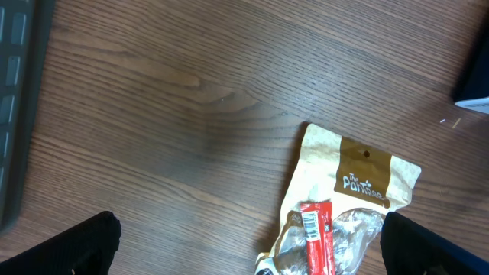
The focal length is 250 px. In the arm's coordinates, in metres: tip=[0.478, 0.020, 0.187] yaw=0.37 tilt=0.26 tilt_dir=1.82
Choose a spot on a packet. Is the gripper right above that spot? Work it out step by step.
Packet: pixel (350, 175)
Going straight down, the gripper lands at: (239, 134)
Offset right in the picture ≈ 0.117 m
Offset up in the picture ≈ -0.038 m
Picture right, in the arm's axes = (cos(yaw), sin(yaw)) = (cos(0.37), sin(0.37)) = (0.932, 0.362)
Picture up, in the arm's axes = (-sin(yaw), cos(yaw)) = (-0.362, 0.932)
Move = offset right · picture right + offset up · picture up = 0.117 · (0.932, 0.362) + (-0.038) · (-0.362, 0.932) = (0.123, 0.007) m
New position = tip + move = (0.478, 0.020) + (0.123, 0.007) = (0.601, 0.027) m
Distance to move = √(0.123² + 0.007²) = 0.123 m
Lined up (within 0.02 m)? 0.123 ≥ 0.02, so no
